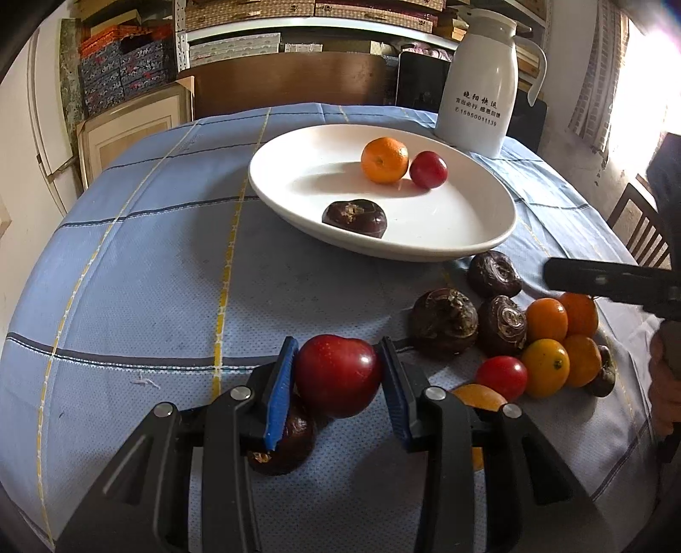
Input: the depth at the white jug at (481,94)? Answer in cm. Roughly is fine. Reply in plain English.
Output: It's roughly 30 centimetres from the lens.
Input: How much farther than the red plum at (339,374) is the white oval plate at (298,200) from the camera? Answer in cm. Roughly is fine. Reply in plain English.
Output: By about 12 centimetres.
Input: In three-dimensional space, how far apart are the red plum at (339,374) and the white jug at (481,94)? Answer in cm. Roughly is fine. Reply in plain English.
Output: I get 47 centimetres.
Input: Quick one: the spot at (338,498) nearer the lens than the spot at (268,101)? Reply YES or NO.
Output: YES.
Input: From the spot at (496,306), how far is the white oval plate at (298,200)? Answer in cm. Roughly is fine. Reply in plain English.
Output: My estimate is 18 centimetres.
